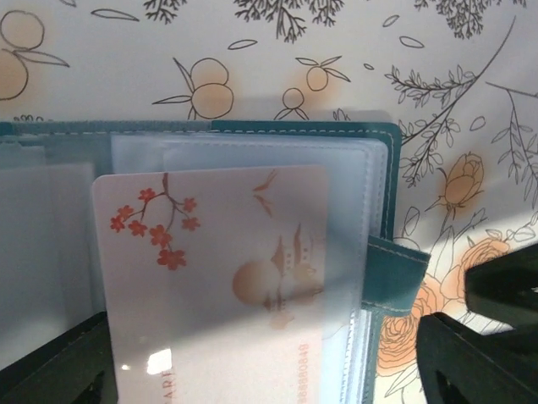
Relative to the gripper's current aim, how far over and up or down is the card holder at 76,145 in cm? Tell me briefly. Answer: The offset is 4.7 cm left and 4.7 cm up.
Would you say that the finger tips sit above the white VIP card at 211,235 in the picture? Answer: No.
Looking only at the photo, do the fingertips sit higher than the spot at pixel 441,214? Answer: No.
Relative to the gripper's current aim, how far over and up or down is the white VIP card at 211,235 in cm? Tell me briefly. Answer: The offset is 1.5 cm left and 2.8 cm up.
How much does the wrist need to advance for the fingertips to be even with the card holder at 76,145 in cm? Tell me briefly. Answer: Still 1.1 cm.
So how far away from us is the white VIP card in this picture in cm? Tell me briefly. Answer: Maybe 8.5 cm.
